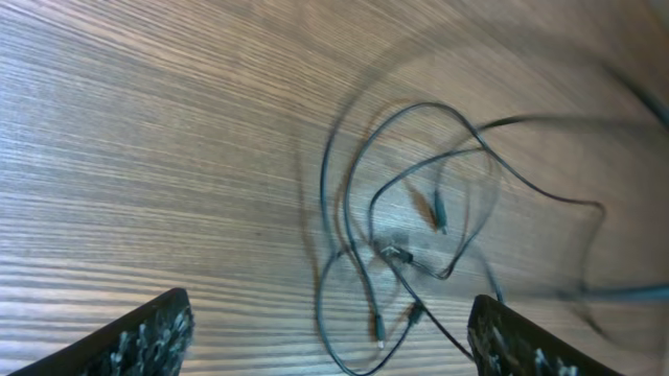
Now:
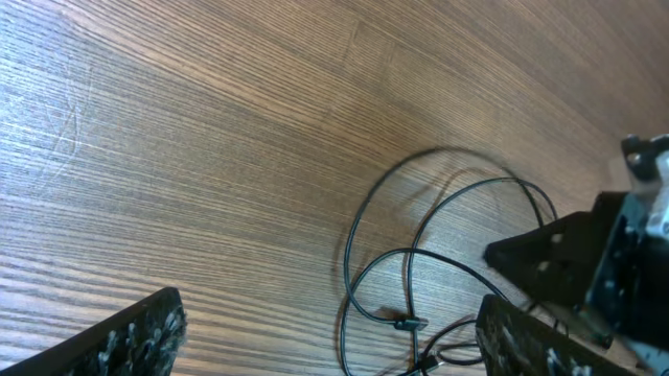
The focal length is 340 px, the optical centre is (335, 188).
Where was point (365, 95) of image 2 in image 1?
[280, 40]
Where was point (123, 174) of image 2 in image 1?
out of view
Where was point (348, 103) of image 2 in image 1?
[260, 50]
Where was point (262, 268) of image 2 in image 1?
[174, 238]
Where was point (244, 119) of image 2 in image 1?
[132, 71]
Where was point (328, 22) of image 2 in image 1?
out of view
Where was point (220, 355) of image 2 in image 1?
hidden
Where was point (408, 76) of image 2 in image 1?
[329, 19]
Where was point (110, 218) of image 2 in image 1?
out of view
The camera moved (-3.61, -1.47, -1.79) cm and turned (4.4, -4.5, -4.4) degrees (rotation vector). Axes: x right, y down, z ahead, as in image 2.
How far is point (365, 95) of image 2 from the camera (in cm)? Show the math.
Match in image 1: (280, 40)
Lens distortion: small
Without the rotation = (280, 40) rotated by (-4.4, 4.5, 4.4) degrees = (318, 69)
Shift in x = 318 - 365 = -47 px
Pixels from centre = 318 - 335 = -17 px
Depth = (focal length * move right - pixels from centre * move ahead) / shift = (340 * (-3.61) - (-17) * (-1.79)) / (-47) = (-1227.4 - 30.43) / (-47) = -1257.83 / (-47) = 26.8 cm
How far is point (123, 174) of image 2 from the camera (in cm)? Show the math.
Match in image 1: out of view, so can't triangulate
Depth by eye: about 19.6 cm
